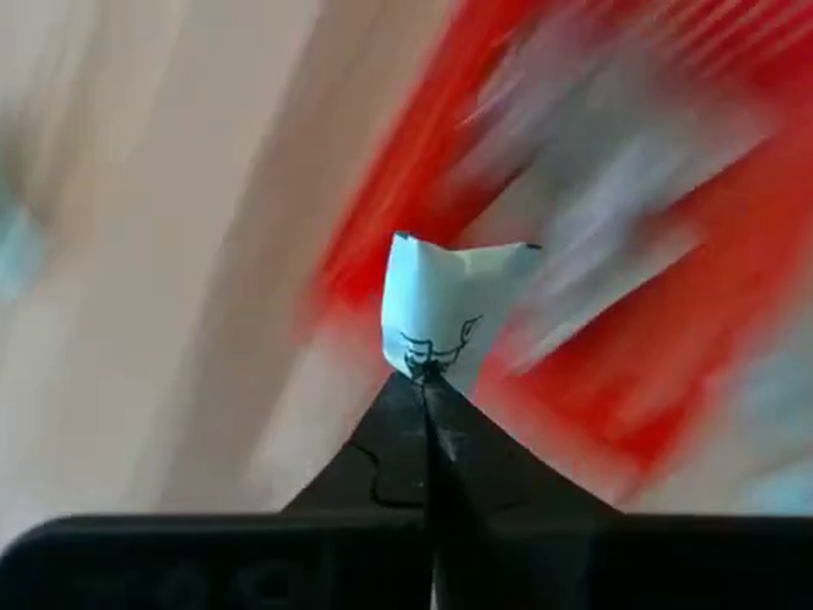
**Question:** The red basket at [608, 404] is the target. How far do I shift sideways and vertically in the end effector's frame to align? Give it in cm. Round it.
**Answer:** right by 8; down by 5

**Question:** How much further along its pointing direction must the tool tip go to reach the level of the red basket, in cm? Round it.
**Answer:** 9

